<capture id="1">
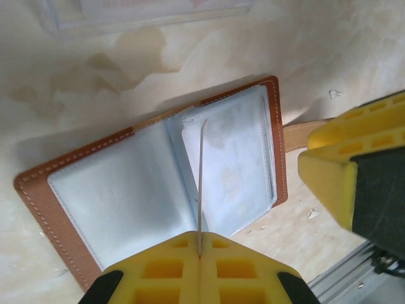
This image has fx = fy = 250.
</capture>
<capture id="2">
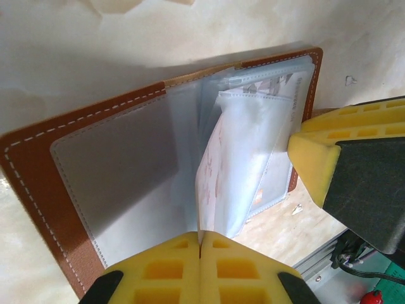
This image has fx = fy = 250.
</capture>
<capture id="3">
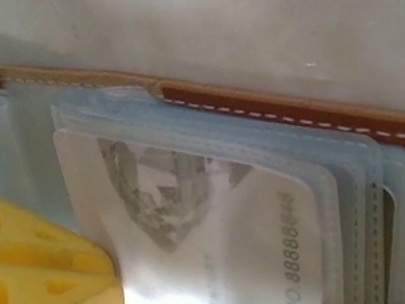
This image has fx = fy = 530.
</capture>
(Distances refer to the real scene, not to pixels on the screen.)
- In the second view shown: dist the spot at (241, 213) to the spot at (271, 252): 0.118 m
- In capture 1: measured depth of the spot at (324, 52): 0.182 m
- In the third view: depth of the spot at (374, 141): 0.074 m
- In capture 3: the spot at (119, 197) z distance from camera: 0.100 m
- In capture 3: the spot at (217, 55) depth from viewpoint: 0.089 m
